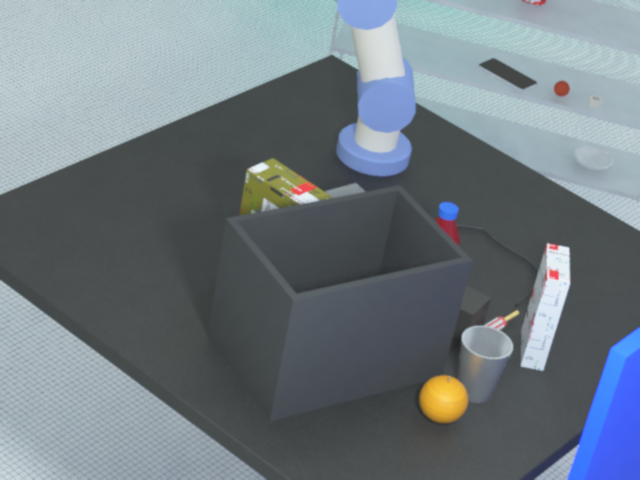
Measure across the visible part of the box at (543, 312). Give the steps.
Real size ≈ 19.5 cm
Edge pixels: (527, 367), (563, 247)
Apparent size = sqrt((563 - 527)^2 + (367 - 247)^2) = 125 px
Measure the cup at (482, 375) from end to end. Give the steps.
Real size ≈ 11.2 cm
Edge pixels: (480, 402), (488, 327)
Apparent size = sqrt((488 - 480)^2 + (402 - 327)^2) = 75 px
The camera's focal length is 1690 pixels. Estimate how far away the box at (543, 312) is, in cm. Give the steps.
Depth = focal length * real size / apparent size = 1690 * 19.5 / 125 = 263.6 cm
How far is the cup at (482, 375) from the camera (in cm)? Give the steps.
Depth = focal length * real size / apparent size = 1690 * 11.2 / 75 = 252.4 cm
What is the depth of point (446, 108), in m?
4.508
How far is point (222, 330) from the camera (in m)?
2.498
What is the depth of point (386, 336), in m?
2.437
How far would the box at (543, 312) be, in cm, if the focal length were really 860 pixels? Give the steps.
Depth = focal length * real size / apparent size = 860 * 19.5 / 125 = 134.2 cm
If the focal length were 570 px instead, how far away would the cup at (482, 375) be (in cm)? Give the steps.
Depth = focal length * real size / apparent size = 570 * 11.2 / 75 = 85.1 cm
